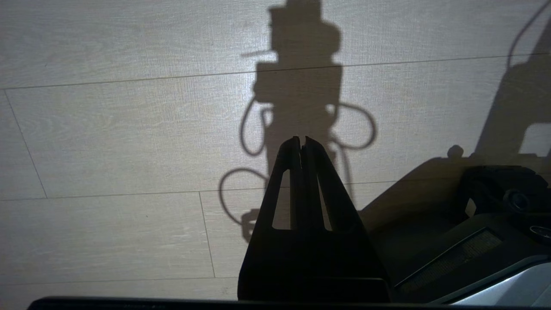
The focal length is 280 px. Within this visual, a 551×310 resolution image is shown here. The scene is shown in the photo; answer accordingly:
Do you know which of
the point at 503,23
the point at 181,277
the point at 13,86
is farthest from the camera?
the point at 181,277

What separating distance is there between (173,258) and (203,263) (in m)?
0.06

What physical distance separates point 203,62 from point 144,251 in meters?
0.38

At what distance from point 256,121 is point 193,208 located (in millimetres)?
201

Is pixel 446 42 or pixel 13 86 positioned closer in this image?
pixel 446 42

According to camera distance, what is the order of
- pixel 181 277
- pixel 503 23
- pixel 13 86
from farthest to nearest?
pixel 181 277 → pixel 13 86 → pixel 503 23

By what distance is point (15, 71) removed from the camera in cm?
43.5

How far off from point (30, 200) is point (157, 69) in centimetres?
36.0

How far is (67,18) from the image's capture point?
1.334 ft

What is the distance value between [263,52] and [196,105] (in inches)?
5.25

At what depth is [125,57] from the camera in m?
0.42

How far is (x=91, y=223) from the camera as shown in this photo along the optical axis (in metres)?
0.53

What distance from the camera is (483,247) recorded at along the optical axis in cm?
28.4

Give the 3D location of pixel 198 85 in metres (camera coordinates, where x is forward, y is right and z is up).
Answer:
(0.436, -0.123, 0.115)

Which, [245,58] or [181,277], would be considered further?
[181,277]

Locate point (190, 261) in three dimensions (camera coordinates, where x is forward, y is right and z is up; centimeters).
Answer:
(55.6, -17.1, -20.6)

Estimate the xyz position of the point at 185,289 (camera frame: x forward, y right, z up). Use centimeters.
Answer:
(58.1, -19.0, -27.4)

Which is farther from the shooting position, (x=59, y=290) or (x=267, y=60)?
(x=59, y=290)

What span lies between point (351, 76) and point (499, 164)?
30.1 cm

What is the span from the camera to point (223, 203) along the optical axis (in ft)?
1.66

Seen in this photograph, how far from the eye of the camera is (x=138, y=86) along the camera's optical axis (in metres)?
0.44

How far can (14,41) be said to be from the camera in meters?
0.42

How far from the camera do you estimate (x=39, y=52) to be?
1.390 feet
